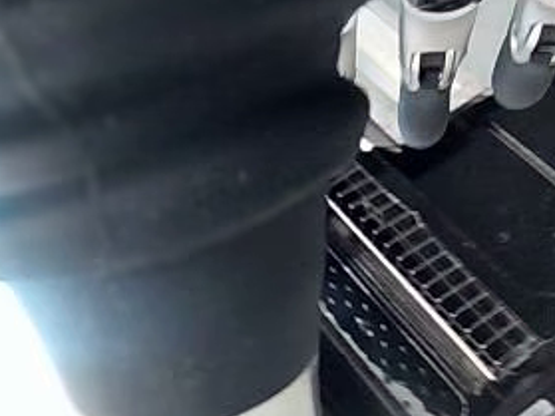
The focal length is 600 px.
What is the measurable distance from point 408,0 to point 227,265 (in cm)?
11.5

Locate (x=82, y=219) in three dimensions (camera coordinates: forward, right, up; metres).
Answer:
(0.056, -0.018, -0.001)

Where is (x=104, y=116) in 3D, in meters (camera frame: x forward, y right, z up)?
(0.054, -0.015, 0.008)

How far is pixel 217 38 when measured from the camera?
2.16 inches

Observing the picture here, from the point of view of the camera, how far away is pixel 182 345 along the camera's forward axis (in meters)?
0.064

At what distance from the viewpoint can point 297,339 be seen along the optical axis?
0.072 meters

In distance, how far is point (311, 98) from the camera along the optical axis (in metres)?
0.063

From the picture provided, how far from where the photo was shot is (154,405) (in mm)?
66

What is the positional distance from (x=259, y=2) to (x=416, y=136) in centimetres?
15.0

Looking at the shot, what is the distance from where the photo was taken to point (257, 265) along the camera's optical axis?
0.213ft

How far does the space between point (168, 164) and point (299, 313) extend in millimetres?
25

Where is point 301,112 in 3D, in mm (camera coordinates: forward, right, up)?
(63, 2, 9)

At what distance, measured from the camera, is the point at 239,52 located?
0.057m

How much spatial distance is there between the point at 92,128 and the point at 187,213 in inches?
0.46

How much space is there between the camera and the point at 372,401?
0.616 m

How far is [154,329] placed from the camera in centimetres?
6.3
